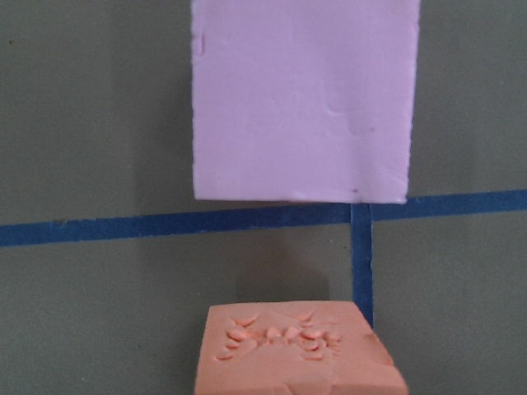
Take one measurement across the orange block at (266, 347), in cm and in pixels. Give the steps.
Actual span ≈ 6.0 cm
Edges: (201, 347), (384, 347)
Apparent span = 384 − 201 = 183 px
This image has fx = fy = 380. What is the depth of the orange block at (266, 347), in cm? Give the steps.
Depth = focal length × actual span ÷ apparent span = 380 × 6.0 ÷ 183 = 12.5 cm
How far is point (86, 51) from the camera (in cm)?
15.8
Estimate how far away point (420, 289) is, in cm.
18.0
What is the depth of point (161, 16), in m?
0.157
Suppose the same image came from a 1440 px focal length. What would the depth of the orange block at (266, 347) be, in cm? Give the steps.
Depth = focal length × actual span ÷ apparent span = 1440 × 6.0 ÷ 183 = 47.2 cm
